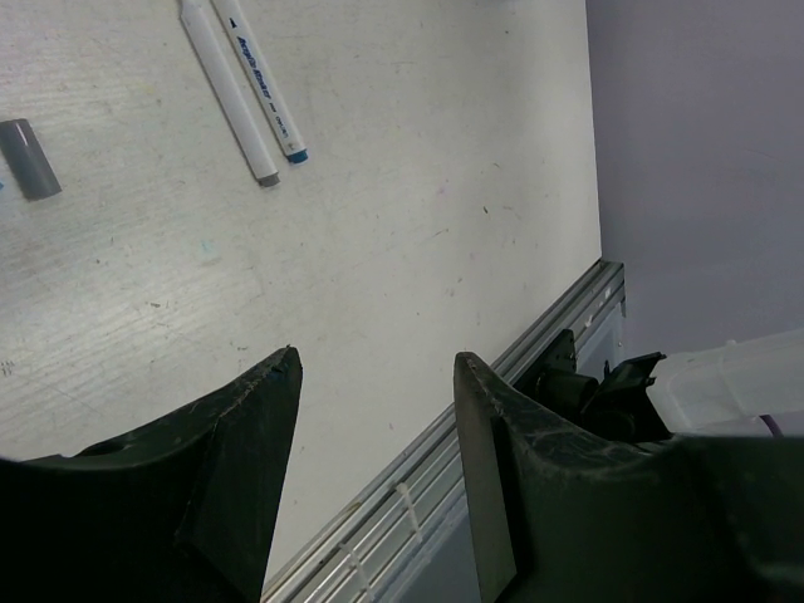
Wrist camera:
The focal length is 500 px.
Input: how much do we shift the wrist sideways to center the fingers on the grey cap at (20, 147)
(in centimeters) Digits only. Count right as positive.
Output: -14.4
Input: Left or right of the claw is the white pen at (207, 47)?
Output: left
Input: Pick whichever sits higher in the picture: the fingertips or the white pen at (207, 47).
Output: the white pen at (207, 47)
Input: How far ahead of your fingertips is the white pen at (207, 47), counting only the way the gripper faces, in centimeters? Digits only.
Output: 17.4
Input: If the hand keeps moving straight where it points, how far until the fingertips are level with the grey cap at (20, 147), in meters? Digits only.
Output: 0.090
